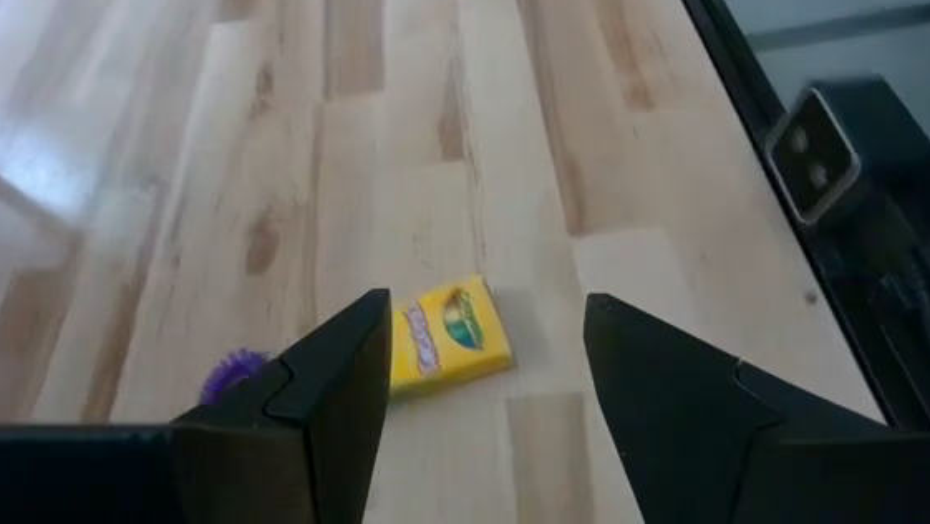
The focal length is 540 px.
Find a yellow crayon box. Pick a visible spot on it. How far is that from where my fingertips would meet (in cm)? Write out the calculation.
Where the fingertips would meet: at (487, 323), depth: about 11.0 cm
Yellow crayon box: at (451, 340), depth: about 22.3 cm
Forward = object depth - fingertip depth = 22.3 - 11.0 = 11.3 cm
Right of the fingertips: about -0.4 cm
Down from the fingertips: about 2.7 cm
Straight-line distance = sqrt(forward^2 + right^2 + down^2) = sqrt(11.3^2 + (-0.4)^2 + 2.7^2) = 11.6 cm
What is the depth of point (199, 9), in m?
0.417
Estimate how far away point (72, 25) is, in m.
0.440
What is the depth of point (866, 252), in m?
0.208
